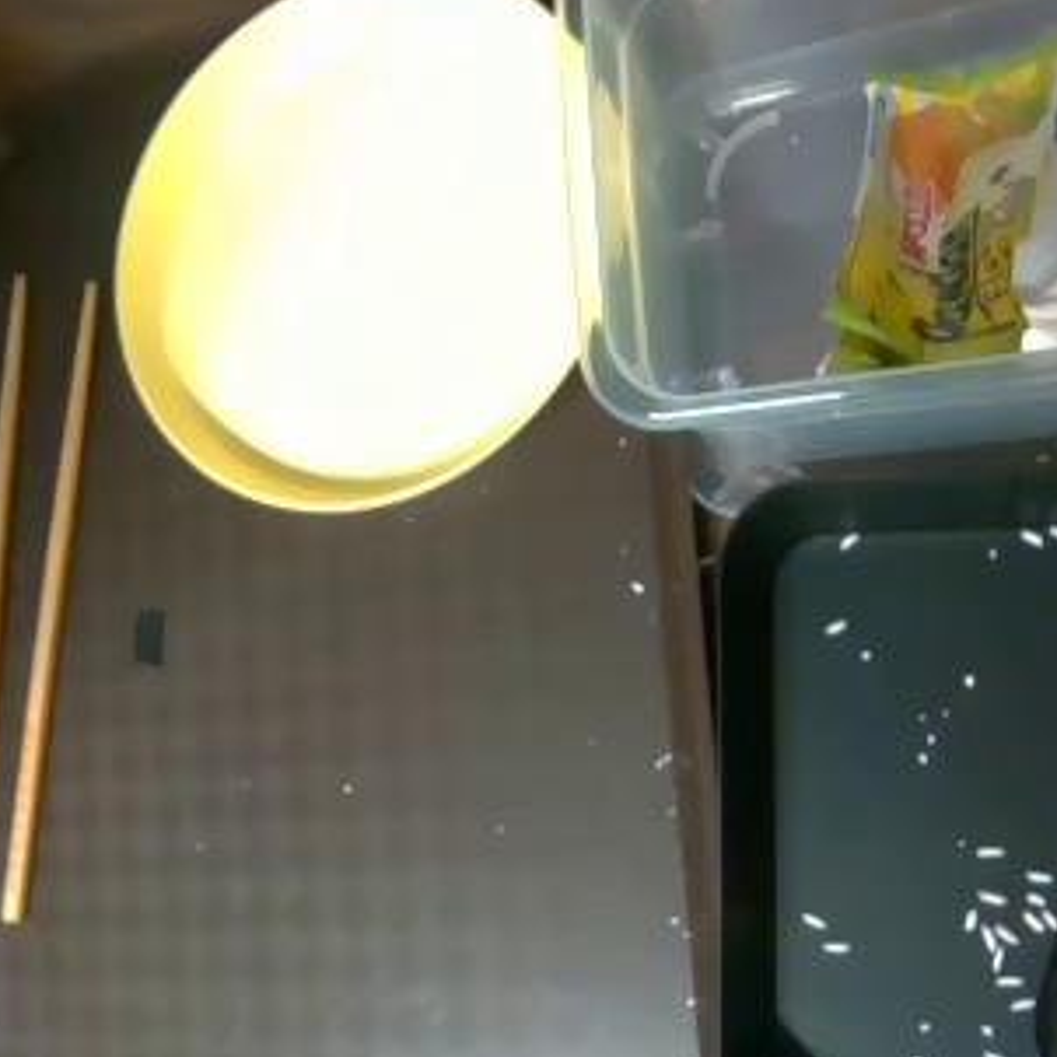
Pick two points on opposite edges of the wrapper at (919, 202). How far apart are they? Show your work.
Real size ≈ 4.2 cm
Opposite edges: (857, 192), (1030, 221)
Apparent size = √((1030 - 857)² + (221 - 192)²) = 175 px
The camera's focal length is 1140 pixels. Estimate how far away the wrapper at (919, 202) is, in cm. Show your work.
Depth = focal length × real size / apparent size = 1140 × 4.2 / 175 = 27.4 cm
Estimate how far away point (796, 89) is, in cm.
32.9
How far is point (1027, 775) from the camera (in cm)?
30.1
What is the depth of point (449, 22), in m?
0.376
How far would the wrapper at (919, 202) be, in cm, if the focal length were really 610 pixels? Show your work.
Depth = focal length × real size / apparent size = 610 × 4.2 / 175 = 14.6 cm
